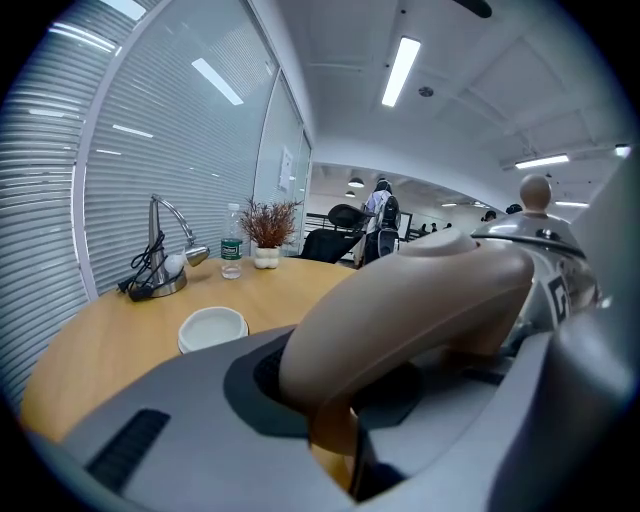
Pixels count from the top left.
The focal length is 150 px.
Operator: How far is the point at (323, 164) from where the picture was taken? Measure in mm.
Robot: Roughly 2966 mm.
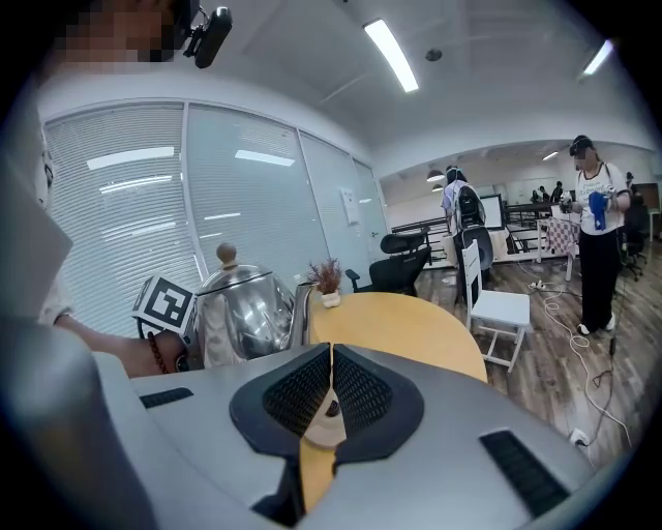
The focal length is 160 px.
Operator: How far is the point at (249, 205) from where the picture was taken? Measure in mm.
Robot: Roughly 968 mm.
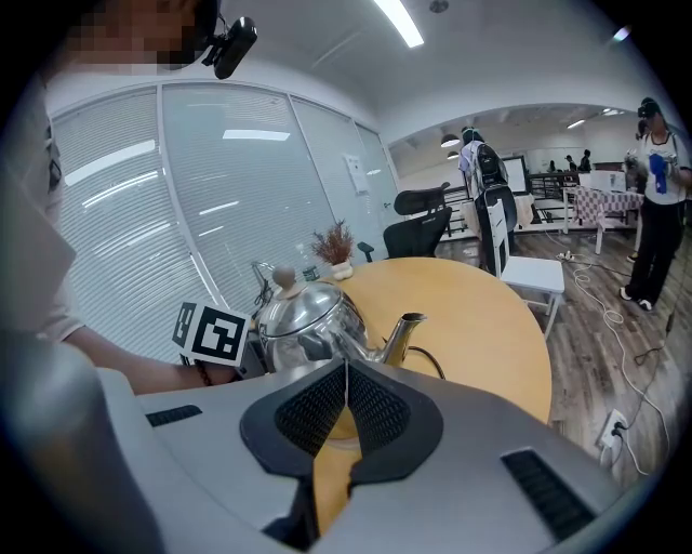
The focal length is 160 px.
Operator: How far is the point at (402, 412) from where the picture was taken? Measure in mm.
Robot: Roughly 58 mm.
